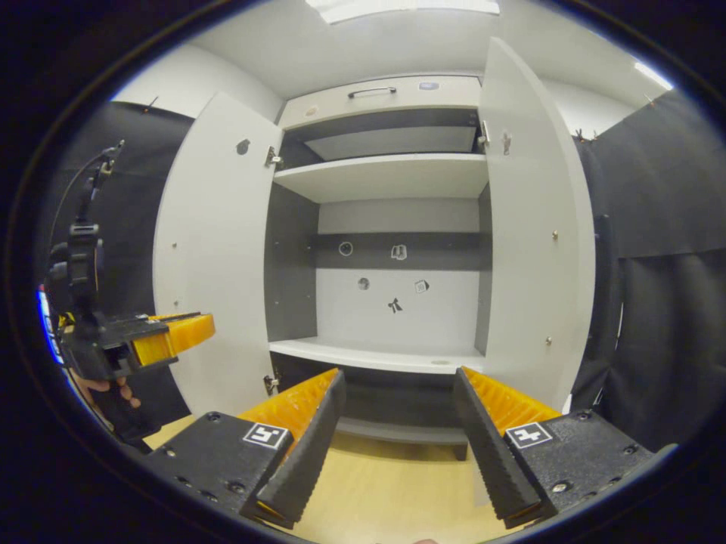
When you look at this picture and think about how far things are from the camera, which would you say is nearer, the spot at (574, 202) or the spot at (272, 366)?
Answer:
The spot at (574, 202).
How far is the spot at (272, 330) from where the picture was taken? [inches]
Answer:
About 21.5 inches.
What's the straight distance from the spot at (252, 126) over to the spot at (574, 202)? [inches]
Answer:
About 22.1 inches.
